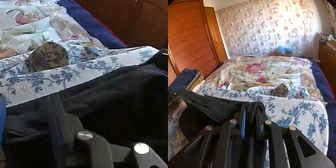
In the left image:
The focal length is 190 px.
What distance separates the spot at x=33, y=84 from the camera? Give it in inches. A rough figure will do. Approximately 10 inches
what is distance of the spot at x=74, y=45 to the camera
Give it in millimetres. Approximately 640 millimetres
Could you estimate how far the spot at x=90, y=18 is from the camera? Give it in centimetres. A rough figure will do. Approximately 107 centimetres
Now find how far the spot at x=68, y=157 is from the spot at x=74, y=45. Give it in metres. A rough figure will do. Approximately 0.59 metres
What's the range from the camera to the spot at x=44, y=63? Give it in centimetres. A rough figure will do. Approximately 61 centimetres
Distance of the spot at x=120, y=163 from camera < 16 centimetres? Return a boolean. True
